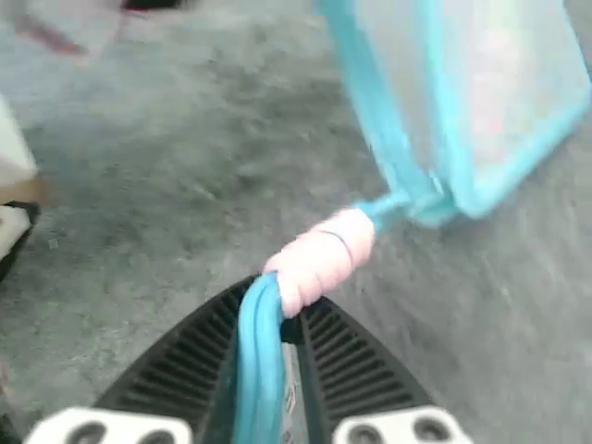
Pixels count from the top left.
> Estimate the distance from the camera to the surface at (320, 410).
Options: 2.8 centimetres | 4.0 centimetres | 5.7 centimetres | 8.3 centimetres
8.3 centimetres
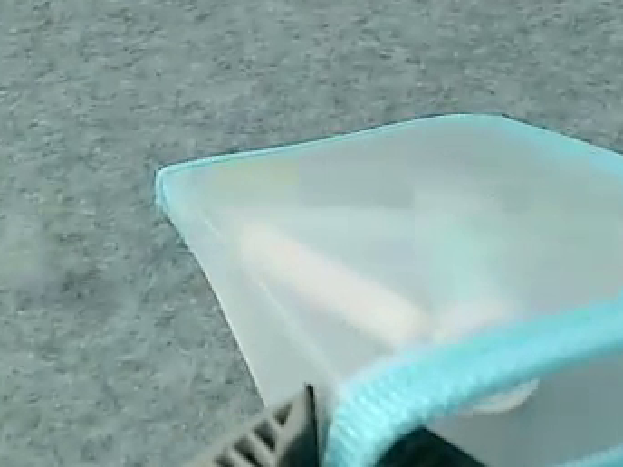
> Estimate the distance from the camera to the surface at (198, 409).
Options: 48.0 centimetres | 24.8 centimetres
24.8 centimetres
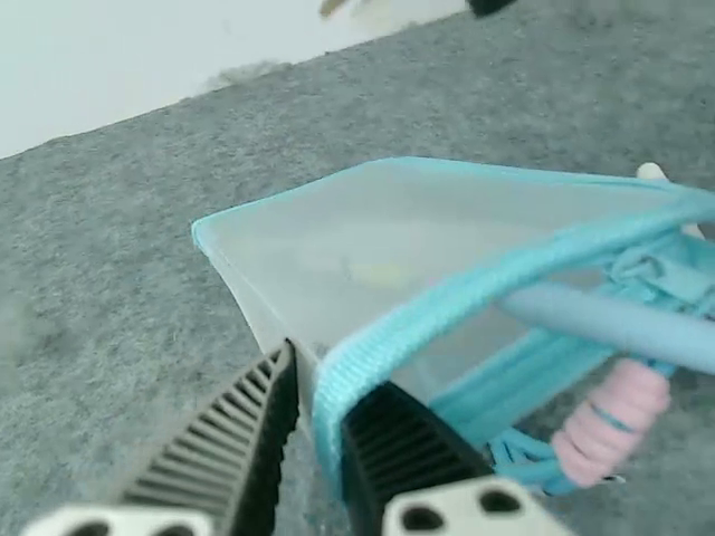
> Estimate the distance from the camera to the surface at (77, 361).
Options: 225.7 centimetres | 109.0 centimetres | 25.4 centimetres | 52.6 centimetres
25.4 centimetres
